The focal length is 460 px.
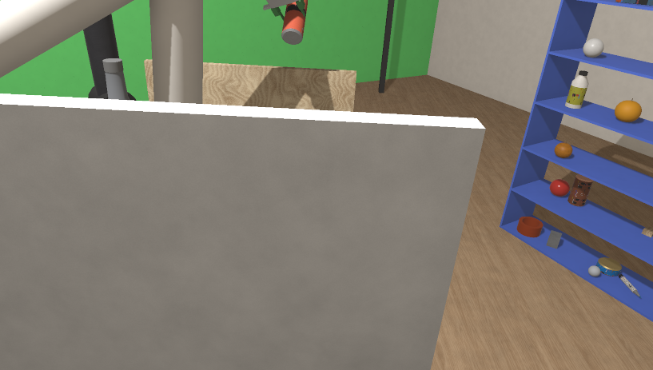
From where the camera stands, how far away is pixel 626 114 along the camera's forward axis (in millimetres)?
1647

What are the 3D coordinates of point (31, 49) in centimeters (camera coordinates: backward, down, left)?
(-51.5, -15.0, 32.8)

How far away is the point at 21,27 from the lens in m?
0.49

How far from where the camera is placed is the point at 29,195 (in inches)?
12.59

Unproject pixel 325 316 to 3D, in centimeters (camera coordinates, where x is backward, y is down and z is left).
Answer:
(-37.3, 10.6, 0.1)

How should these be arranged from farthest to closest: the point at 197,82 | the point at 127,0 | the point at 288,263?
1. the point at 197,82
2. the point at 127,0
3. the point at 288,263

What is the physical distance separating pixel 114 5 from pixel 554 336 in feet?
5.24

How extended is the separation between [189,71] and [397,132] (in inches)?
15.02

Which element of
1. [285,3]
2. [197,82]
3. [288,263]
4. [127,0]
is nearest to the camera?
[288,263]

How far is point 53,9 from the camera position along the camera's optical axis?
499 millimetres

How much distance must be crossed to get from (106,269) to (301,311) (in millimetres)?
152

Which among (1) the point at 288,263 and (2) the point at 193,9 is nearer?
(1) the point at 288,263

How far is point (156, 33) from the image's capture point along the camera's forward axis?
0.57m

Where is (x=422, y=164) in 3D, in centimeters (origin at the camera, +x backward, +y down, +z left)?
(-31.0, -1.4, -6.4)

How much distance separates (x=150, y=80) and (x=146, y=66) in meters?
0.04

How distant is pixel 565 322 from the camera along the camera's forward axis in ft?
5.28

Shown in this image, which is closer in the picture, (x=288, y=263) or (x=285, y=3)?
(x=288, y=263)

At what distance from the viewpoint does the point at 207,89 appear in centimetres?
134.6

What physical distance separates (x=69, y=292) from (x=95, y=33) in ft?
2.11

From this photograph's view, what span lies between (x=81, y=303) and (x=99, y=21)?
0.65m

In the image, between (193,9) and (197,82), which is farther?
(197,82)

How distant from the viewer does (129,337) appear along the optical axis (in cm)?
38.3

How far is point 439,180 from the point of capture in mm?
315
